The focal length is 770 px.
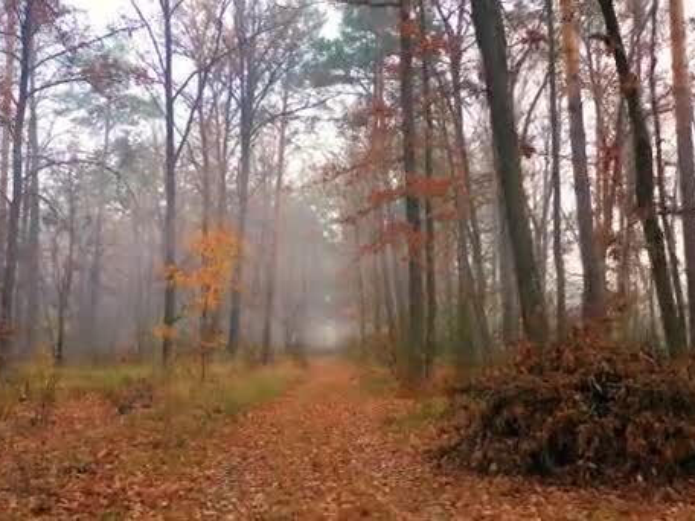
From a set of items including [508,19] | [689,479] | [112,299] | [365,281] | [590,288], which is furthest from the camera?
[112,299]

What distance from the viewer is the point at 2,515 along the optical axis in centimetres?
515

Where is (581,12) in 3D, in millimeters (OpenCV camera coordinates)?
(4282, -4538, 14330)

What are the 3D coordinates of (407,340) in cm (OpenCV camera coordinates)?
(109, 145, 1406)

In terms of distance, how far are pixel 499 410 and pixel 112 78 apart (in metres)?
10.3

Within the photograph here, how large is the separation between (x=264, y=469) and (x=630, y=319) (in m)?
7.75

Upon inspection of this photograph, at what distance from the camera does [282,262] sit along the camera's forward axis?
46.9m

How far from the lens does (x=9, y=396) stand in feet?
34.0

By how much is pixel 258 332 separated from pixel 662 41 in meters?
32.6

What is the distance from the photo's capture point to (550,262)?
27.2 metres

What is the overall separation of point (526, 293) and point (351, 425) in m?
3.02

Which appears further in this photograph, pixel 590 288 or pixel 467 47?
pixel 467 47

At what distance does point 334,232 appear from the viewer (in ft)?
143

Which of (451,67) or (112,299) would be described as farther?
(112,299)

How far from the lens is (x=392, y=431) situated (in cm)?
944

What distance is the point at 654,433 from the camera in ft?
19.4

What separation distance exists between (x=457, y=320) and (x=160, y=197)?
2683 cm

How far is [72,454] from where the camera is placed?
23.9ft

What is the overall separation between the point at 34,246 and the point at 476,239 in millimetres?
15406

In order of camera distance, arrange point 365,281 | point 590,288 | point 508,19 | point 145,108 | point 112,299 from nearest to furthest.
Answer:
point 590,288
point 508,19
point 145,108
point 365,281
point 112,299

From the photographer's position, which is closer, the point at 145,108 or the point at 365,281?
the point at 145,108

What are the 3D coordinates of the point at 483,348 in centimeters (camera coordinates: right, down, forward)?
(234, 151, 1338)

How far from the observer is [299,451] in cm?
824
